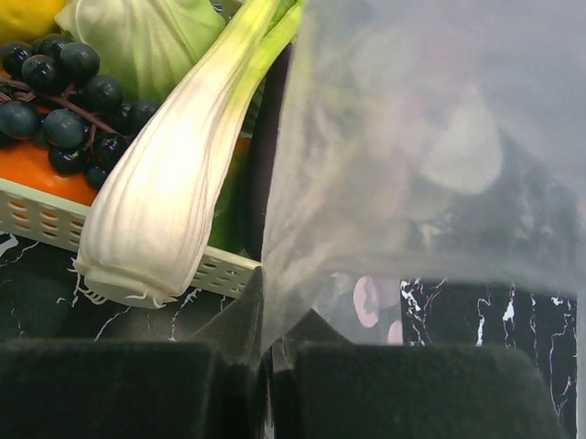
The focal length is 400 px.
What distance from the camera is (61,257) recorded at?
24.2cm

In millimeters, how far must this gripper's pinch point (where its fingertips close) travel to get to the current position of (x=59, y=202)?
105

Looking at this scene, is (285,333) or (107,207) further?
(107,207)

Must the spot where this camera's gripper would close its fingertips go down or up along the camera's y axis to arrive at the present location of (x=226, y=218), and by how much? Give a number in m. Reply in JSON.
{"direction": "up", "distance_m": 0.021}

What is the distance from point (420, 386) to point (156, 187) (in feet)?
0.417

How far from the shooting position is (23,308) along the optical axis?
0.726ft

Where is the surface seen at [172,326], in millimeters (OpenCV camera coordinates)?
(-81, 72, 260)

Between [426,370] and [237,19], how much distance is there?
227mm

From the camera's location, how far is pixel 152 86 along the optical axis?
21.1 cm

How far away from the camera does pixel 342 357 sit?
0.110ft

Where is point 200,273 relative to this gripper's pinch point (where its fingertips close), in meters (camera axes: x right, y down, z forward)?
(-0.047, 0.012, 0.089)

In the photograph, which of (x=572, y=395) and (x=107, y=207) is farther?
(x=572, y=395)

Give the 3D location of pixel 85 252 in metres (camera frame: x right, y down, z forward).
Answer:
(-0.072, 0.012, 0.134)

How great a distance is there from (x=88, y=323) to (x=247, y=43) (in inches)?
7.42

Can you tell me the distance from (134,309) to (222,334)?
0.193 m

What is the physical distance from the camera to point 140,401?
0.030m

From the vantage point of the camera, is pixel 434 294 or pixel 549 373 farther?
pixel 549 373

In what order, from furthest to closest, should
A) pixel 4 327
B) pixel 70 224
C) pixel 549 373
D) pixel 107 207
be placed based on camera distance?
pixel 549 373
pixel 4 327
pixel 70 224
pixel 107 207

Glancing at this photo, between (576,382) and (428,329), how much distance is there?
0.727 feet

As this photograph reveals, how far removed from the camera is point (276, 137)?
24.3cm

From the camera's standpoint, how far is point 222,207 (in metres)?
0.248

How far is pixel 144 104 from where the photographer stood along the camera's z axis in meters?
0.196

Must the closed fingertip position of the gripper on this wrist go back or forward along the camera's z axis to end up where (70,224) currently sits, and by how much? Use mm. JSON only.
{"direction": "forward", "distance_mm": 44}

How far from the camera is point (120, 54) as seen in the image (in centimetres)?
20.1

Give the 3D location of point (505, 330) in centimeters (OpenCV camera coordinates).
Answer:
(22.5, 11.8, 42.7)

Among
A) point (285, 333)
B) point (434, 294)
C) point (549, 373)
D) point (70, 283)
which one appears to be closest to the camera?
point (285, 333)

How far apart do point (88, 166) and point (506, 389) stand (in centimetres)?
21.5
